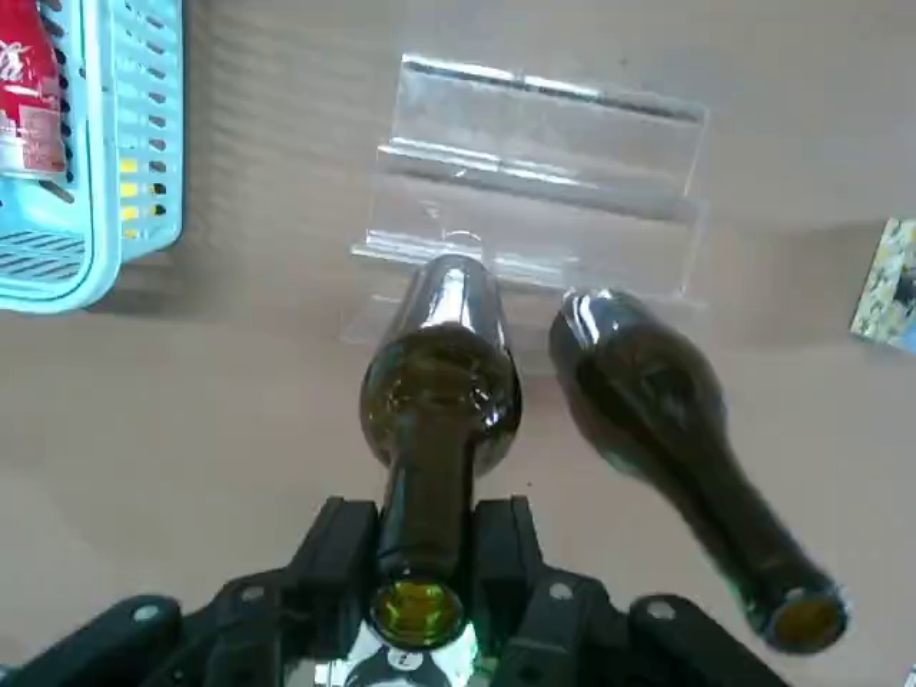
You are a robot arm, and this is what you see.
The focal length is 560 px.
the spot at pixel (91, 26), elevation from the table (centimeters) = 17.7
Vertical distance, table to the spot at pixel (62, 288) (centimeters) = 16.5
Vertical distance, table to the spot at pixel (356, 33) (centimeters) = 0.0
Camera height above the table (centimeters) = 57.7
